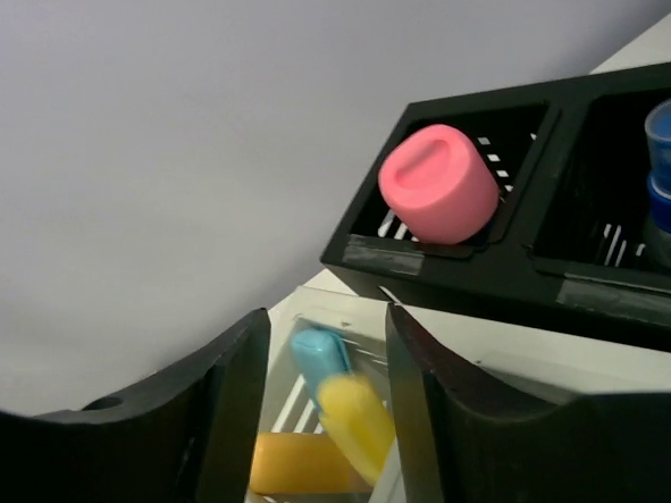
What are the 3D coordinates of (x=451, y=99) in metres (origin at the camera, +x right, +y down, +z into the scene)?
(0.059, -0.077, 0.226)

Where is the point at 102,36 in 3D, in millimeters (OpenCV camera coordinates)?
(-153, -141, 296)

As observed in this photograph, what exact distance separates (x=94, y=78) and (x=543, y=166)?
11.66 inches

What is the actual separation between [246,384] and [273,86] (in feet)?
0.888

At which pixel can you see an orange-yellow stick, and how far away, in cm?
(291,466), 17.3 cm

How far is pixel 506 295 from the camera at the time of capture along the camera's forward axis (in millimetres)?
145

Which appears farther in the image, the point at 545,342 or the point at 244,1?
the point at 244,1

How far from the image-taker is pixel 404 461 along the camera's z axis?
10.9cm

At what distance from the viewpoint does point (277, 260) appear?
0.435m

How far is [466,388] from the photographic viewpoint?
8.0 cm

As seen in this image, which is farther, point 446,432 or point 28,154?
point 28,154

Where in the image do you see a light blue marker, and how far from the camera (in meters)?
(319,354), 0.185 meters

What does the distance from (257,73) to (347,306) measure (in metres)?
0.216

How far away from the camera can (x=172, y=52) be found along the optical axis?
0.309 m

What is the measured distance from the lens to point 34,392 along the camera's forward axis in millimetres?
496

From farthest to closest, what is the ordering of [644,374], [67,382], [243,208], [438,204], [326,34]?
1. [67,382]
2. [243,208]
3. [326,34]
4. [438,204]
5. [644,374]

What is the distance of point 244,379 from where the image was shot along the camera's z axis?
0.112 meters

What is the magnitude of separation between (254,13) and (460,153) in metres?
0.210

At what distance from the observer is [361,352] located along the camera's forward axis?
0.178 metres
